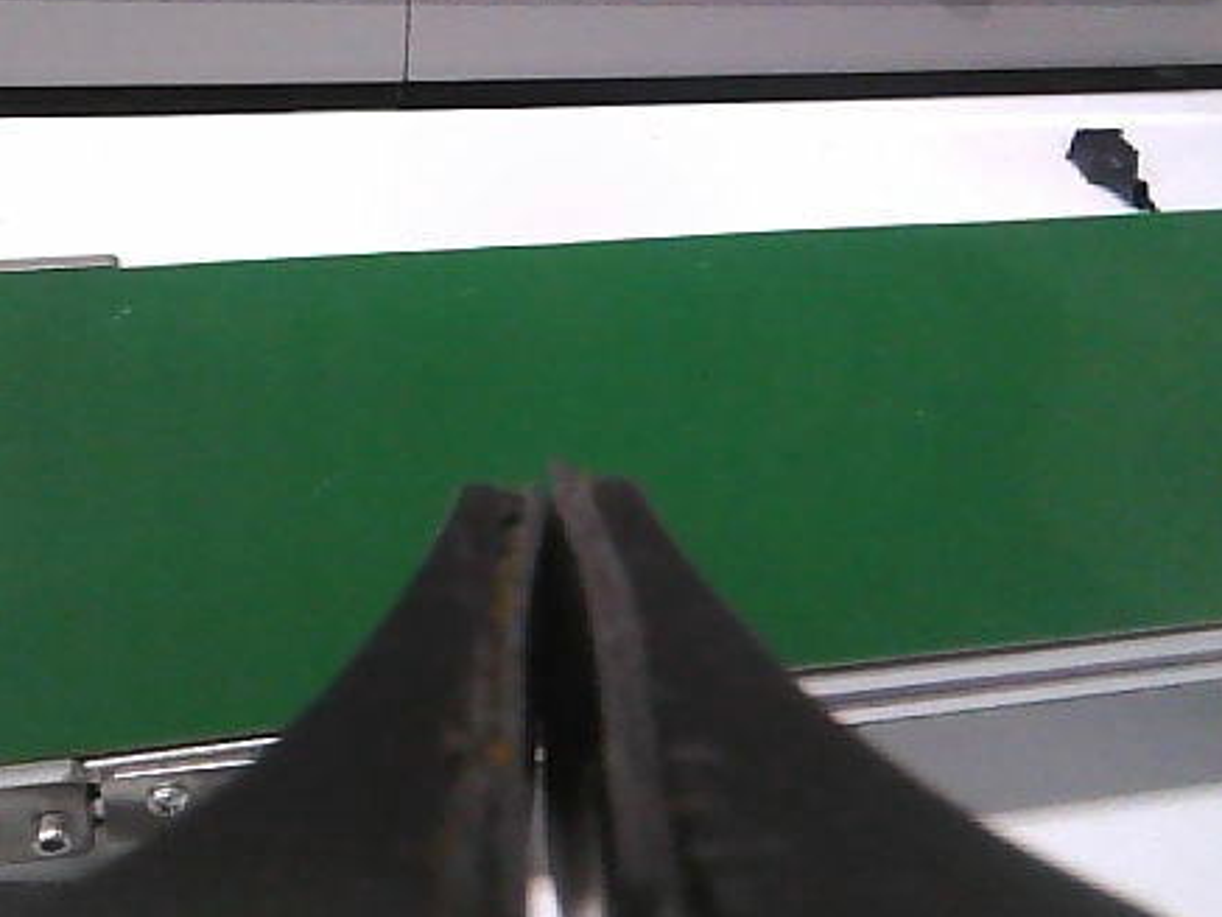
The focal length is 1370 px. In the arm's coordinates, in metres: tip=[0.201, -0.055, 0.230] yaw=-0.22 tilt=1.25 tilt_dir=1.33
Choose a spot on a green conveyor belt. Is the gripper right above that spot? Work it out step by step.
Green conveyor belt: at (71, 513)
Spot straight below the gripper: below the picture
Gap right in the picture ≈ -0.091 m
Gap up in the picture ≈ 0.143 m
Picture right, in the arm's axes = (cos(yaw), sin(yaw)) = (cos(-0.22), sin(-0.22)) = (0.976, -0.218)
Picture up, in the arm's axes = (-sin(yaw), cos(yaw)) = (0.218, 0.976)
Move = gap right · picture right + gap up · picture up = -0.091 · (0.976, -0.218) + 0.143 · (0.218, 0.976) = (-0.058, 0.159) m
Target = tip + move = (0.201, -0.055) + (-0.058, 0.159) = (0.143, 0.104) m
Distance to move = √((-0.058)² + 0.159²) = 0.169 m
Lined up (within 0.02 m)? 0.169 ≥ 0.02, so no
